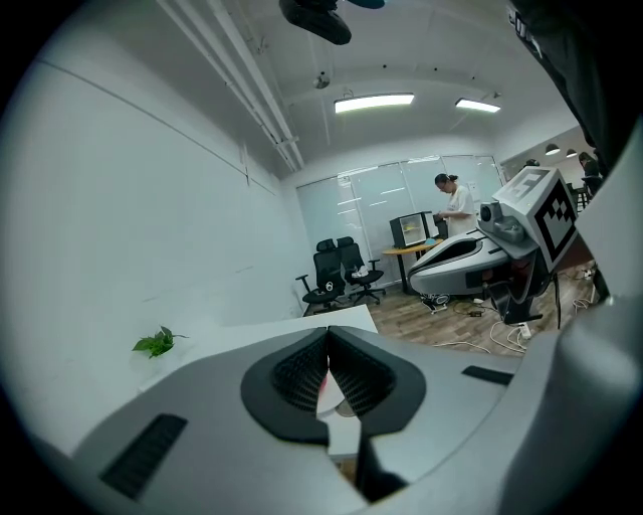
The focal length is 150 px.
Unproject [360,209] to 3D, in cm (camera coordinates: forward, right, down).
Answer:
(271.7, 68.2, -87.3)

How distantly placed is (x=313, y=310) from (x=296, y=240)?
4.296ft

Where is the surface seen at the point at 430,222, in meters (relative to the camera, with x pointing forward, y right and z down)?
(2.074, 1.685, -0.531)

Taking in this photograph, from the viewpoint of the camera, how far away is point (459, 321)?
1182 mm

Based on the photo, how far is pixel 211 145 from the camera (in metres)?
0.97

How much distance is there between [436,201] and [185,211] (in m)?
3.70

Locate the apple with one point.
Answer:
(324, 383)

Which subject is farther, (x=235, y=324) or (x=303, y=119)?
(x=303, y=119)

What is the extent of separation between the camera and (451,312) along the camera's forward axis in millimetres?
1374

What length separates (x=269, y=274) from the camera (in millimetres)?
1652

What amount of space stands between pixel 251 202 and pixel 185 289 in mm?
1221

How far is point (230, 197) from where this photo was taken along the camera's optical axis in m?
1.20

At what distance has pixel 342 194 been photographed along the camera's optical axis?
271.5 cm

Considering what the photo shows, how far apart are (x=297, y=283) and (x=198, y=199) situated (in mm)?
1908

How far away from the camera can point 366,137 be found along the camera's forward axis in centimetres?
251.8

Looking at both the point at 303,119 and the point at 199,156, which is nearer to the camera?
the point at 199,156

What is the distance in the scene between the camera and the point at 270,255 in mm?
1776

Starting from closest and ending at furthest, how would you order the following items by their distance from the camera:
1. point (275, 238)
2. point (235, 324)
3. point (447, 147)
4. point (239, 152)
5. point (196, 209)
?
point (196, 209)
point (235, 324)
point (239, 152)
point (275, 238)
point (447, 147)
